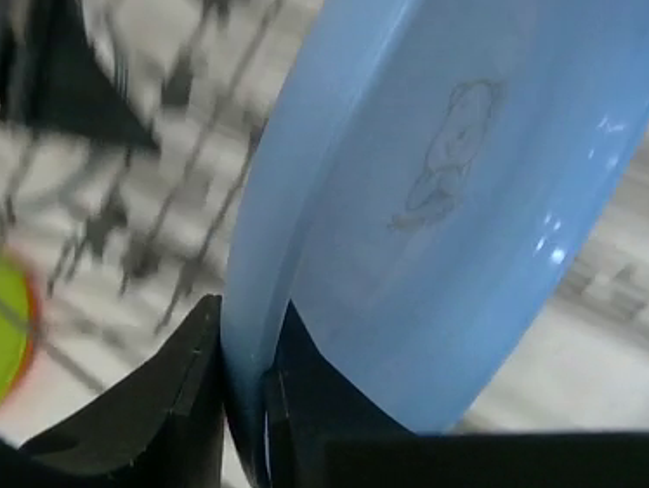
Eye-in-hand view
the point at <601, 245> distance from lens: 42 cm
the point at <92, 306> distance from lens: 54 cm
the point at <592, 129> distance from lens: 23 cm
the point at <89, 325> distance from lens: 54 cm
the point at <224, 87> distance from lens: 53 cm
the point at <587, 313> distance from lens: 41 cm
